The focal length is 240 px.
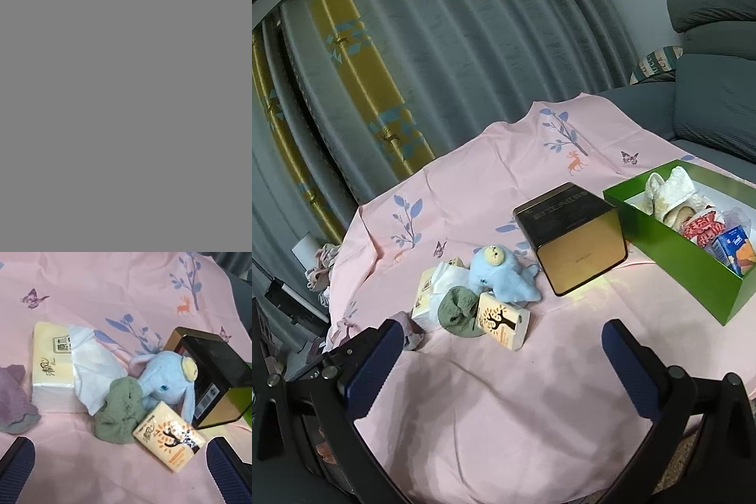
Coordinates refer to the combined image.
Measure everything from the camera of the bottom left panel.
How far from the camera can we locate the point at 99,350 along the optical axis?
1.006 ft

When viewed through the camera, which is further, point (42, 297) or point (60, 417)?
point (42, 297)

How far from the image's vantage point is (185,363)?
0.278 meters

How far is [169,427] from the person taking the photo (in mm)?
259

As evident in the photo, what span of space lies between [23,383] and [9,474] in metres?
0.201

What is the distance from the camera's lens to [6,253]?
0.467 metres

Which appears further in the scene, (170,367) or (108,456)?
(170,367)

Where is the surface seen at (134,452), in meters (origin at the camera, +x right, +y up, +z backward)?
(0.009, -0.087, -0.270)

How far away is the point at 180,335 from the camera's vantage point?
14.53 inches

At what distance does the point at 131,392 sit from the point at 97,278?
43.4cm

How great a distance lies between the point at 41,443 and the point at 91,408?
6.5cm

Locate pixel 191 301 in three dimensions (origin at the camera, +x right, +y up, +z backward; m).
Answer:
(0.202, 0.235, -0.685)

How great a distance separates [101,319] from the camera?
0.486 meters

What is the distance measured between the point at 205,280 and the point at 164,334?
33.3 centimetres

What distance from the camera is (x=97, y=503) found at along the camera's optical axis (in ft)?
0.662

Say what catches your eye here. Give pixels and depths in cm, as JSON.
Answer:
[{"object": "large tissue pack", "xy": [51, 367], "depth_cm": 25.0}, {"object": "small orange tissue pack", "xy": [168, 436], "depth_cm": 25.7}, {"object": "blue plush toy", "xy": [168, 380], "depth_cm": 27.5}, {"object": "white cloth", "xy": [95, 369], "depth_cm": 27.0}, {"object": "green cloth", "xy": [120, 415], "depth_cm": 23.7}]

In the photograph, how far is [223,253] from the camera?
1.228m

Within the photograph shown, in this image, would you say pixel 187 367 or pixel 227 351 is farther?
pixel 227 351
